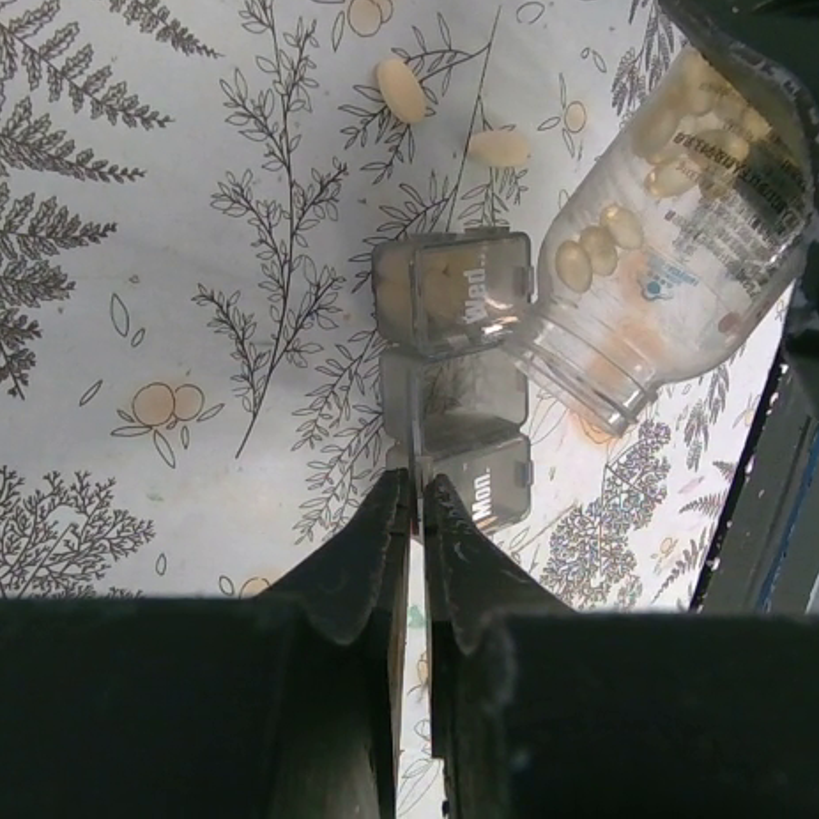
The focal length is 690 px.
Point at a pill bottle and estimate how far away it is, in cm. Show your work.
Location: (671, 252)
Opposite edges: (579, 187), (756, 323)
Apparent size = sqrt((756 - 579)**2 + (323 - 187)**2) = 223 px
True size ~ 4.8 cm
Depth = focal length * true size / apparent size = 690 * 4.8 / 223 = 14.9 cm
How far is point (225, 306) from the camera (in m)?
0.164
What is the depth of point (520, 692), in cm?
3.4
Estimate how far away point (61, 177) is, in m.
0.137
